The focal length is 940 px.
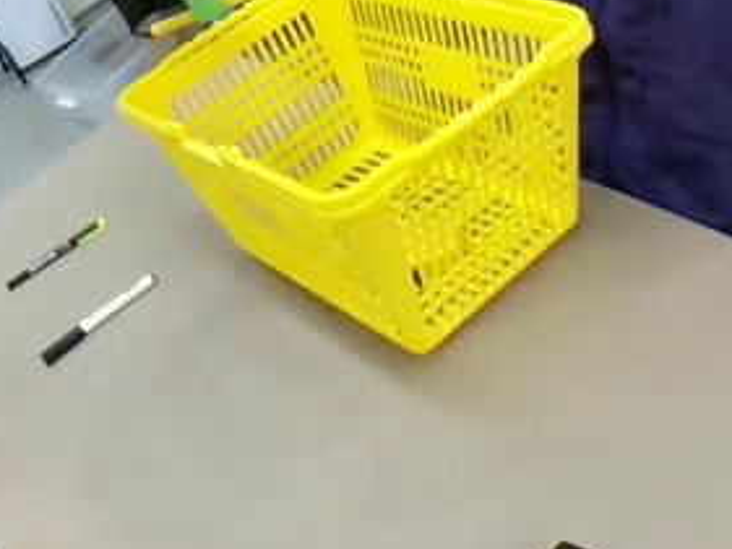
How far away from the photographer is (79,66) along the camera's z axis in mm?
3718

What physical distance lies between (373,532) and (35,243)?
2.104ft

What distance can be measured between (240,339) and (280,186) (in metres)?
0.241

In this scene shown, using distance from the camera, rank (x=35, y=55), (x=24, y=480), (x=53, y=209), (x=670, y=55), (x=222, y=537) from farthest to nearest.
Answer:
1. (x=35, y=55)
2. (x=53, y=209)
3. (x=24, y=480)
4. (x=670, y=55)
5. (x=222, y=537)

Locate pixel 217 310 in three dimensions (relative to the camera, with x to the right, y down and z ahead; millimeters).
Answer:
(-135, 32, 856)

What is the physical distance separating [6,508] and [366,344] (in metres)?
0.341

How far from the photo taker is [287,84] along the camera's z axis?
2.945 ft

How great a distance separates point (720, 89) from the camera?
0.714 m

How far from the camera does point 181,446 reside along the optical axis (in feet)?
2.433

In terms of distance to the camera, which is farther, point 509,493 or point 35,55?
point 35,55

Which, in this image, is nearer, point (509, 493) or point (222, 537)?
point (509, 493)

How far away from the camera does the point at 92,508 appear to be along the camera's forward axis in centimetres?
72.1

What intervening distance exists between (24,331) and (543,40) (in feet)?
1.947

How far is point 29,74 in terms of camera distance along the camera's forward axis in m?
4.030

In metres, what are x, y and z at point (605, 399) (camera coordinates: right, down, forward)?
(0.166, 0.085, 0.638)

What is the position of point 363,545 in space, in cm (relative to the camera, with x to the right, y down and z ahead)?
(-0.2, 18.0, 61.4)

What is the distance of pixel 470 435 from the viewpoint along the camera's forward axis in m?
0.654

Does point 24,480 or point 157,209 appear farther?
point 157,209

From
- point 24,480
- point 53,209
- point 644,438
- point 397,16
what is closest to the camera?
point 644,438

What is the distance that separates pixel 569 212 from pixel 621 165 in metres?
0.114

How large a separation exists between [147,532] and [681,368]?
1.352 feet

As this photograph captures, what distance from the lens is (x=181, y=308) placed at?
0.878 metres

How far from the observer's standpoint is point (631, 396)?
630 millimetres
